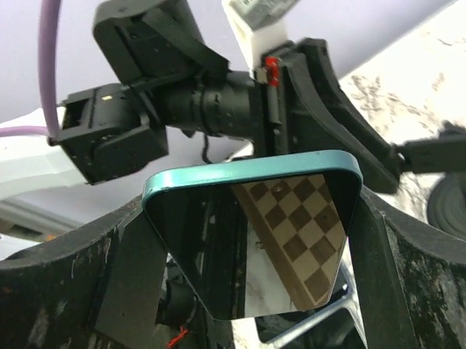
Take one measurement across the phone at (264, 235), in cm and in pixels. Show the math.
Real size ≈ 6.6 cm
Edge pixels: (168, 248), (348, 225)
Size in pixels = √((348 − 168)² + (248 − 225)²) = 181 px
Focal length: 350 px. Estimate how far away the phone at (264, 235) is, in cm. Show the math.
Depth = focal length × real size / size in pixels = 350 × 6.6 / 181 = 12.8 cm
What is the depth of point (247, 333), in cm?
48.0
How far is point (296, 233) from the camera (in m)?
0.127
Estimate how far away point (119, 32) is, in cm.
23.6
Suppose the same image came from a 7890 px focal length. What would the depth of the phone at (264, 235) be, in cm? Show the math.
Depth = focal length × real size / size in pixels = 7890 × 6.6 / 181 = 287.7 cm
